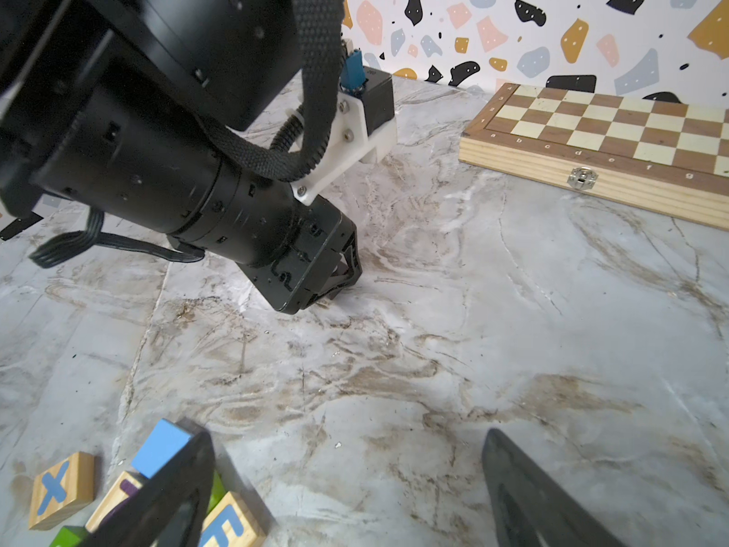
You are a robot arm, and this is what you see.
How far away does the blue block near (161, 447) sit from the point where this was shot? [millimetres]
193 mm

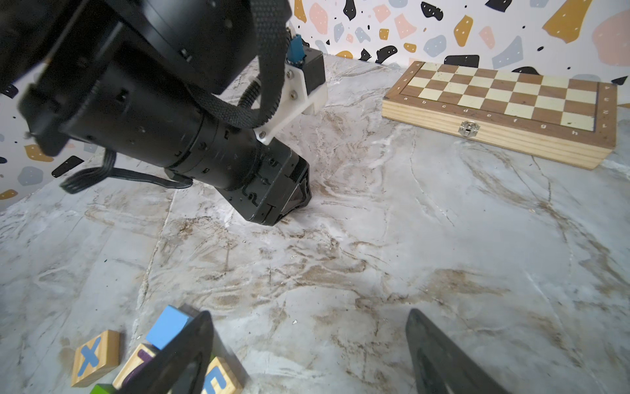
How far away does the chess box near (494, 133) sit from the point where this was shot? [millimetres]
268 mm

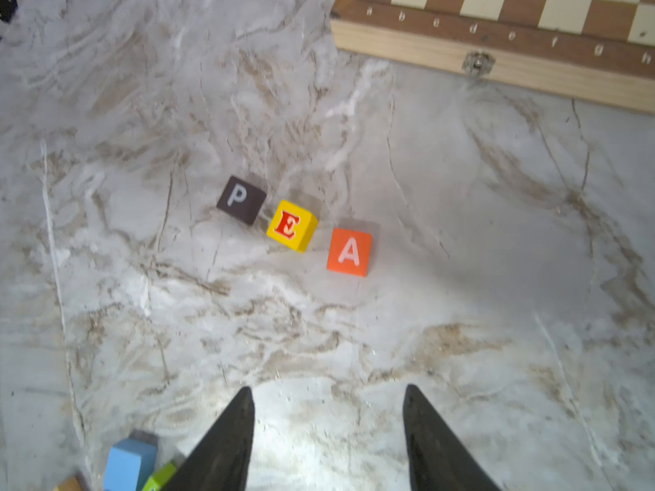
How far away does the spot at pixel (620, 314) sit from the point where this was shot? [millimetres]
173 mm

